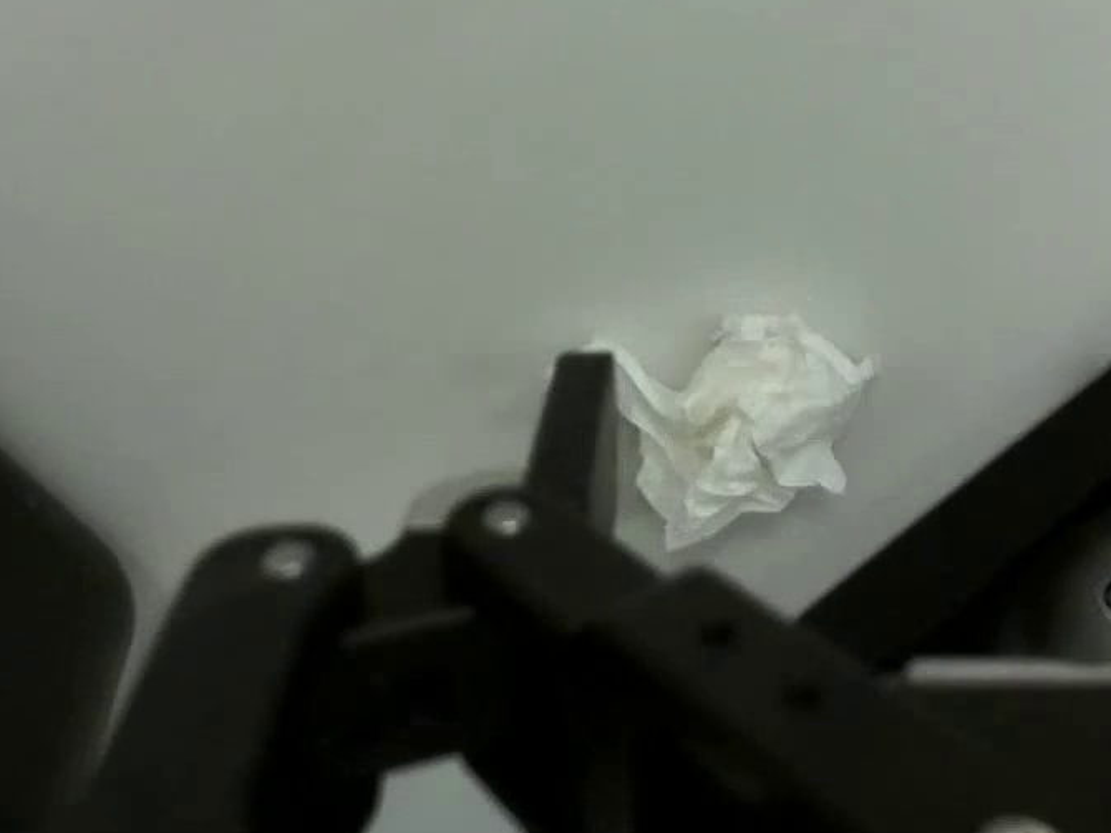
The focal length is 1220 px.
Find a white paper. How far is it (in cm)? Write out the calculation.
Pixel: (742, 428)
Endpoints: (640, 446), (871, 378)
Apparent span = √((871 - 640)² + (446 - 378)²) = 241 px
Real span ≈ 6.1 cm
Distance = focal length × real span / apparent span = 1220 × 6.1 / 241 = 30.9 cm
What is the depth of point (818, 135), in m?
0.29
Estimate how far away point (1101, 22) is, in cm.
29.1
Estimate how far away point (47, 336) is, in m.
0.29
